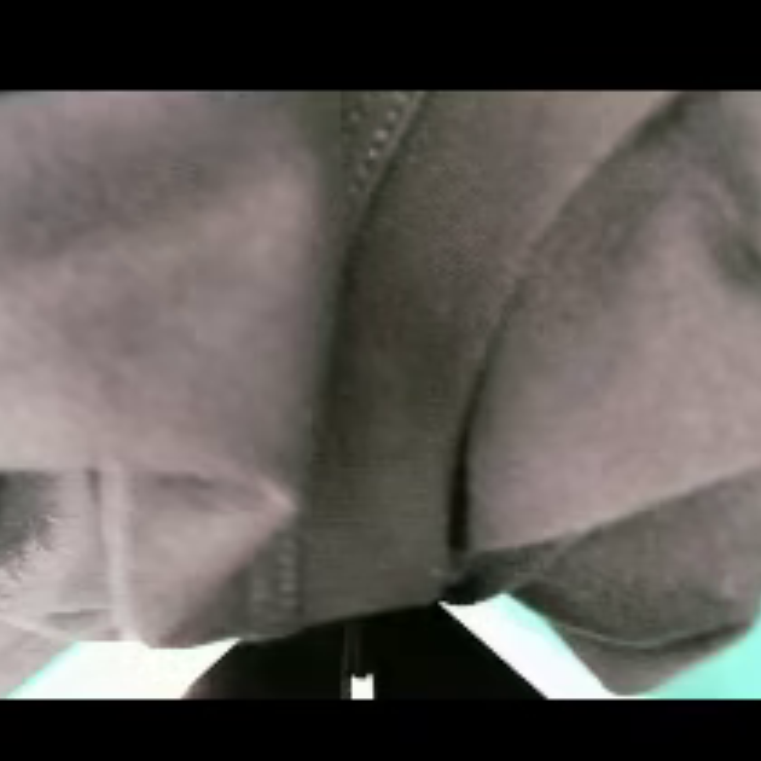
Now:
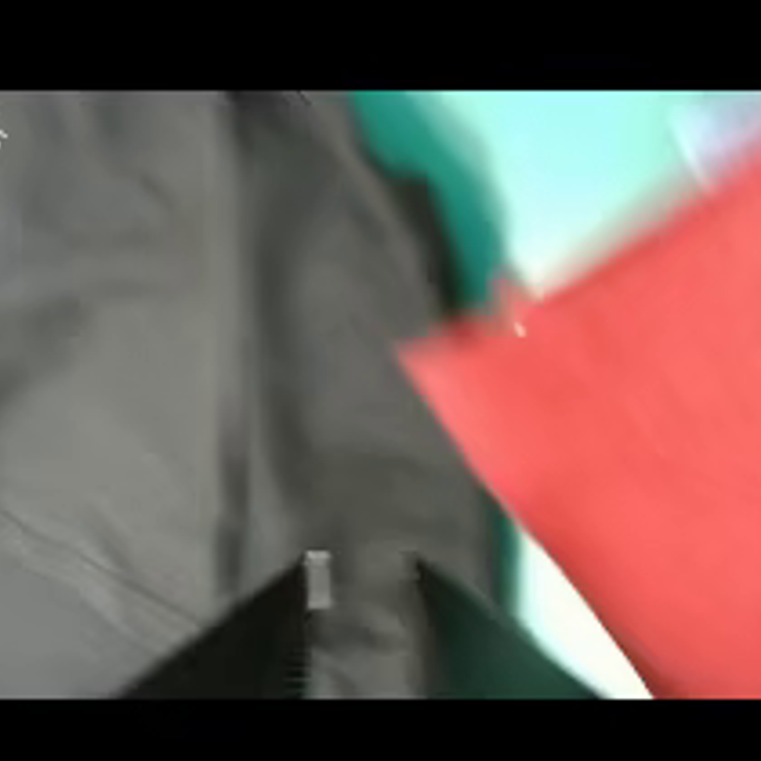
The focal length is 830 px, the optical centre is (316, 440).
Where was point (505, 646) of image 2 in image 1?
on the gripper
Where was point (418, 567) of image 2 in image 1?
on the gripper
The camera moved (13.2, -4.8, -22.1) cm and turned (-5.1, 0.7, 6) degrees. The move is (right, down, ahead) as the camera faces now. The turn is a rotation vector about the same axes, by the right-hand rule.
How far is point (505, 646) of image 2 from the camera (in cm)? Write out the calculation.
In image 1: it moves with the camera, so can't triangulate
Depth by eye ≈ 11.9 cm
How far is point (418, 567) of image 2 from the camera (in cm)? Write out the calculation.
In image 1: it moves with the camera, so can't triangulate
Depth by eye ≈ 15.8 cm
